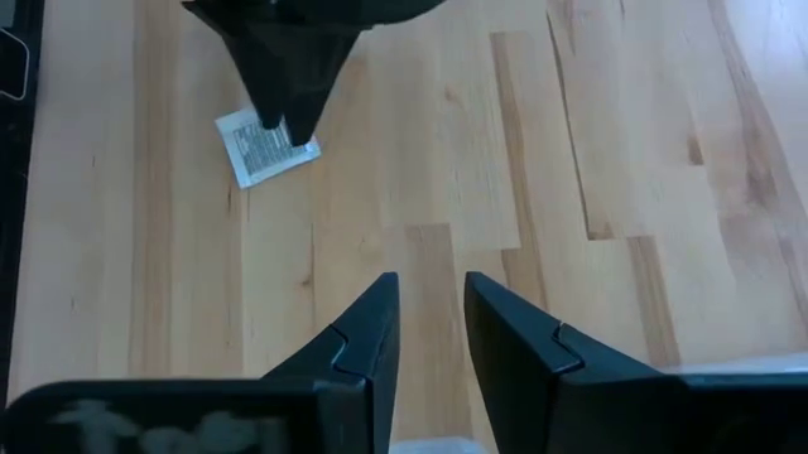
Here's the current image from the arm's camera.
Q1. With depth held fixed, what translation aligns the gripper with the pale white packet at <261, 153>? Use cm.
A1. Left: 10.4 centimetres, up: 0.5 centimetres

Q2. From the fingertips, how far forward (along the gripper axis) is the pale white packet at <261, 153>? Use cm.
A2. ~17.6 centimetres

